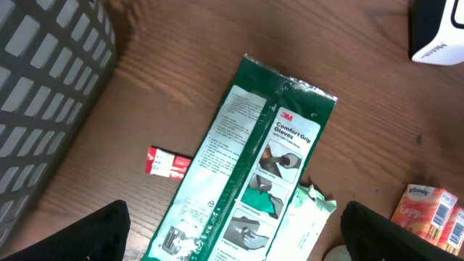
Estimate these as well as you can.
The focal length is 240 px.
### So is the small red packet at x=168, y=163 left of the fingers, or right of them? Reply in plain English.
With the gripper as reference, the small red packet at x=168, y=163 sits to the left.

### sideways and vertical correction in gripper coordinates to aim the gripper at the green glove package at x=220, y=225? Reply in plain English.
To center the green glove package at x=220, y=225 on the tool axis, the gripper moves 1.6 cm left and 15.5 cm down.

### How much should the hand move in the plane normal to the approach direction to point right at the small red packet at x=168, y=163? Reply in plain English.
The sideways and vertical offset from the gripper's axis to the small red packet at x=168, y=163 is 8.4 cm left and 9.9 cm down.

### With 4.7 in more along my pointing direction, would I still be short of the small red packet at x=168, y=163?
yes

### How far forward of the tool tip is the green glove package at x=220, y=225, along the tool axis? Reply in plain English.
Along the tool axis, the green glove package at x=220, y=225 sits beyond the tool tip by 13.3 cm.

